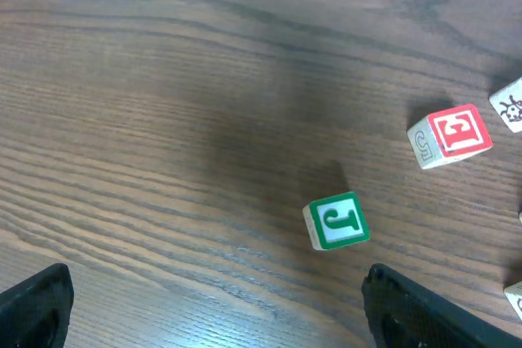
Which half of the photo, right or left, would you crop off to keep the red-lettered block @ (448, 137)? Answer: Left
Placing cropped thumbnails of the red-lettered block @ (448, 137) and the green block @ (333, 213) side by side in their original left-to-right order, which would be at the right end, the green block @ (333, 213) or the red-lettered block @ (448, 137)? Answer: The red-lettered block
